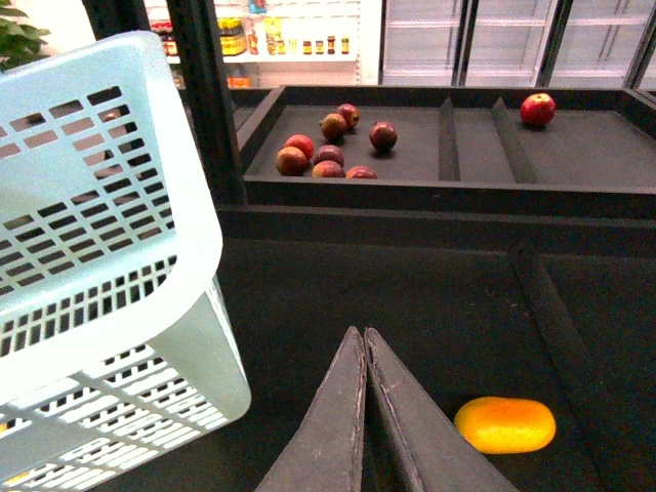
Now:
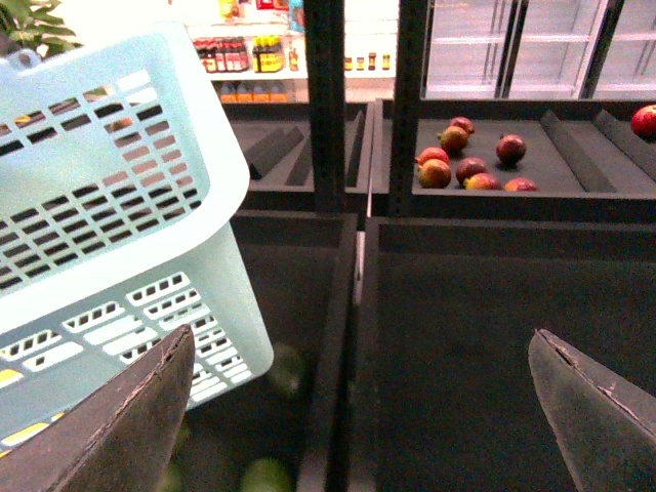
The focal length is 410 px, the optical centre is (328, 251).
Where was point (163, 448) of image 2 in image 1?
on the gripper
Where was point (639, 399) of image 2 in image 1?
on the gripper
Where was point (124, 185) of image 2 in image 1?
[95, 204]
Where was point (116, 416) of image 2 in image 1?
on the gripper
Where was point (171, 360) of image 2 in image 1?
on the gripper
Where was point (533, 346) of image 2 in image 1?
on the gripper
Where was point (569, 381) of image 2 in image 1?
on the gripper
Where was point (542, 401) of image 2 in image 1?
on the gripper
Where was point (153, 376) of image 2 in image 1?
on the gripper
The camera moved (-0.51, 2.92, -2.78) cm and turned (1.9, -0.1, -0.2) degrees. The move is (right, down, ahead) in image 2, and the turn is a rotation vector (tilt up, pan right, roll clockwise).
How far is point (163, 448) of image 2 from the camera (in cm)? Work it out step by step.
Same point in image 1: it moves with the camera, so can't triangulate
Depth ≈ 8.5 cm
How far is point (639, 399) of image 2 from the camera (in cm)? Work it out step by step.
Same point in image 1: it moves with the camera, so can't triangulate
Depth ≈ 7.5 cm
